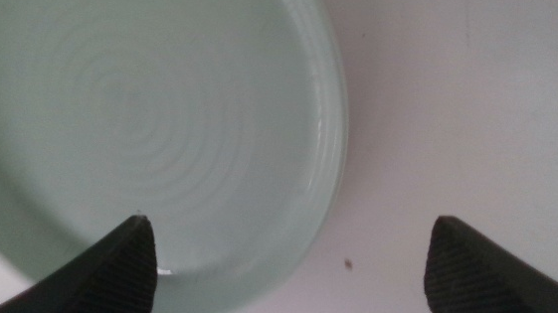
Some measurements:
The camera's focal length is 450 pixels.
Query: How far apart are the jaw tips and the green bowl at x=136, y=114? Tell me briefly.
Result: Around 11.6 centimetres to the green bowl at x=136, y=114.
